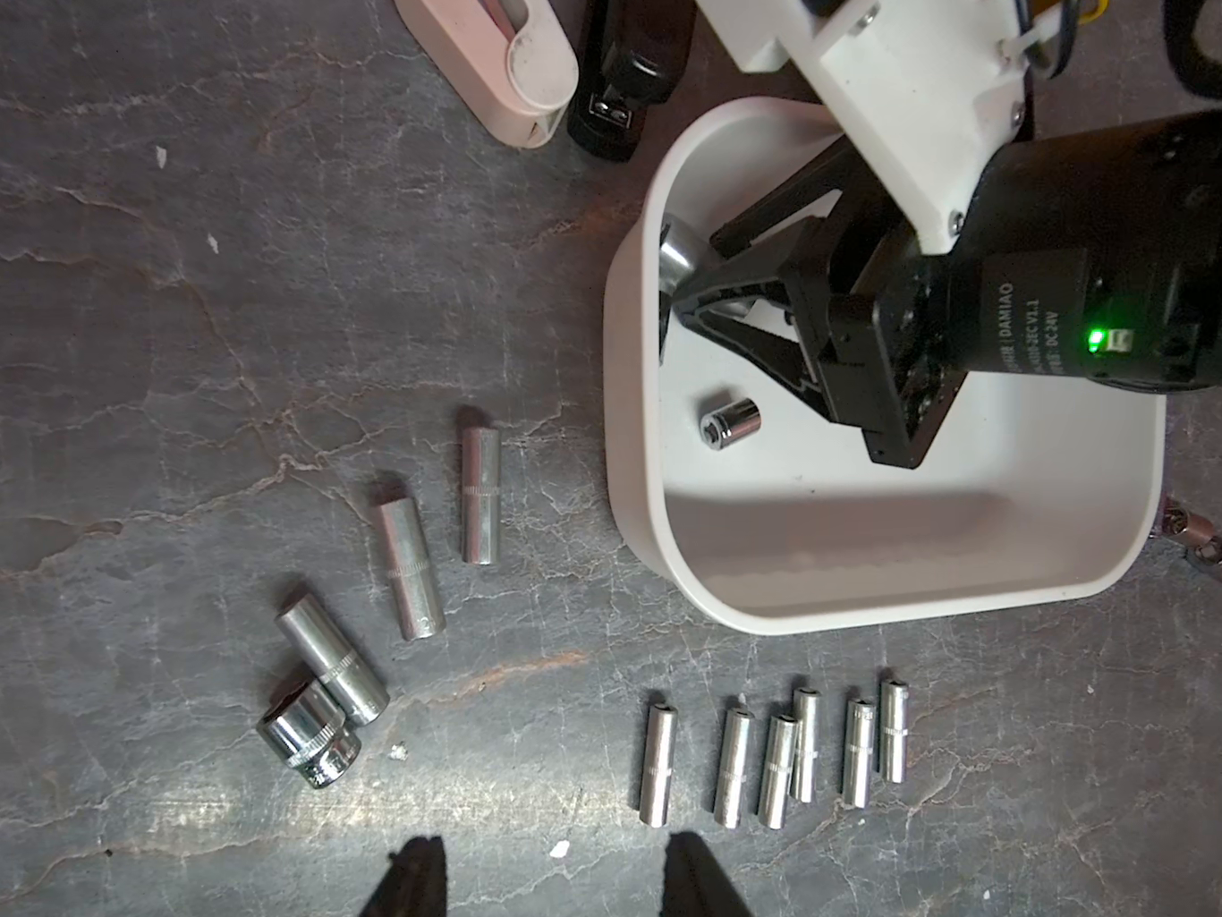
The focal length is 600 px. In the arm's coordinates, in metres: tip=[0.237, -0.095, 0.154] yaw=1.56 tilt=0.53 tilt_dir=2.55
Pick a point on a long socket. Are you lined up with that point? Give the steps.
Long socket: pixel (740, 722)
Spot straight below the gripper: (436, 650)
Gap right in the picture ≈ 0.131 m
Gap up in the picture ≈ -0.039 m
Picture right, in the arm's axes = (cos(yaw), sin(yaw)) = (cos(1.56), sin(1.56)) = (0.011, 1.000)
Picture up, in the arm's axes = (-sin(yaw), cos(yaw)) = (-1.000, 0.011)
Move = gap right · picture right + gap up · picture up = 0.131 · (0.011, 1.000) + (-0.039) · (-1.000, 0.011) = (0.040, 0.131) m
New position = tip + move = (0.237, -0.095) + (0.040, 0.131) = (0.277, 0.036) m
Distance to move = √(0.040² + 0.131²) = 0.137 m
Lined up (within 0.02 m)? 0.137 ≥ 0.02, so no
